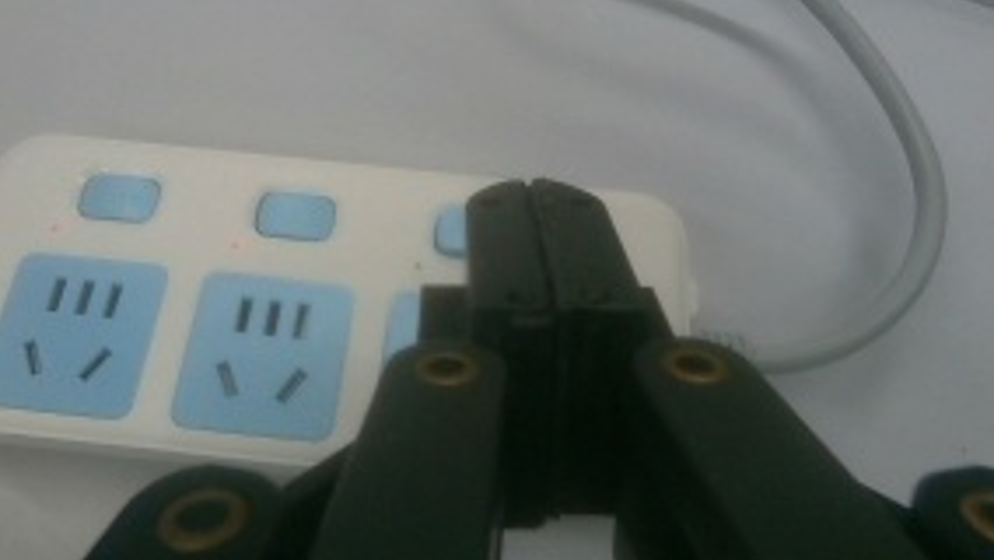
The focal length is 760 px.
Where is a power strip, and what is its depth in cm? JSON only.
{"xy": [180, 306], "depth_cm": 16.6}
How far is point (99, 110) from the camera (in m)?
0.221
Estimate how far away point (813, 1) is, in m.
0.218
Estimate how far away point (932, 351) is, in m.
0.199
